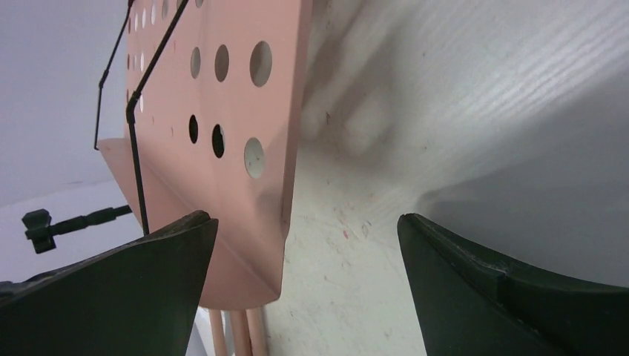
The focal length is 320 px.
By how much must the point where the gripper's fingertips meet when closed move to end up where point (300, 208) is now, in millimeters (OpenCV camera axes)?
(-6, 5, 97)

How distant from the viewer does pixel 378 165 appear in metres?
0.169

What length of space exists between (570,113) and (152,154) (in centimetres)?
33.0

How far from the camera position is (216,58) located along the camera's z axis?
0.595 feet

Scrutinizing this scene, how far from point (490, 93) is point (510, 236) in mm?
55

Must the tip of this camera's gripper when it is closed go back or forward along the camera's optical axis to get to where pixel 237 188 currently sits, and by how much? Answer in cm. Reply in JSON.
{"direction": "forward", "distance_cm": 2.2}

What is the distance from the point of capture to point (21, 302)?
51mm

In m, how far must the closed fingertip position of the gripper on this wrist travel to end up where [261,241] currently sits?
0.025

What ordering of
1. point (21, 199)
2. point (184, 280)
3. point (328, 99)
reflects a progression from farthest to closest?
point (21, 199)
point (328, 99)
point (184, 280)

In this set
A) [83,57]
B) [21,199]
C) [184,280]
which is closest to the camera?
[184,280]

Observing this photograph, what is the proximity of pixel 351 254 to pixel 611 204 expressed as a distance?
13.7 centimetres

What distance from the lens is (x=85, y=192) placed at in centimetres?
92.9

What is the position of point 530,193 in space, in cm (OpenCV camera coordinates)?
(7.7, 0.6, 11.3)

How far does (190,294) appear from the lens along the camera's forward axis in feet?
0.397

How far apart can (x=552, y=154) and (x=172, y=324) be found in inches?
5.38

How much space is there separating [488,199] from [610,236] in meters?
0.037

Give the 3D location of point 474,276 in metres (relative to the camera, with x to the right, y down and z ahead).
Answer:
(0.042, 0.025, 0.082)

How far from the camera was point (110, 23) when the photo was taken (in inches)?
21.10

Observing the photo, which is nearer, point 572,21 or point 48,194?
point 572,21

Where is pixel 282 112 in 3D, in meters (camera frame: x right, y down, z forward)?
(-0.012, -0.026, 0.131)

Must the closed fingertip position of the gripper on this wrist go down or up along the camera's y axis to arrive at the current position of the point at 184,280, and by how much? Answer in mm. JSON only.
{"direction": "down", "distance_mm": 19}

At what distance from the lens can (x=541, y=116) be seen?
10.4cm

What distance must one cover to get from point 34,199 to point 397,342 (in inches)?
41.72

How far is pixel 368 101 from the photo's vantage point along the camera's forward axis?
16.4 cm

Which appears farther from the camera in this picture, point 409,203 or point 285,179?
point 409,203

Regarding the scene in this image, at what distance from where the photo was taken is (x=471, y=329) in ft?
0.275

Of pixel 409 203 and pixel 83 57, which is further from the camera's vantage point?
pixel 83 57
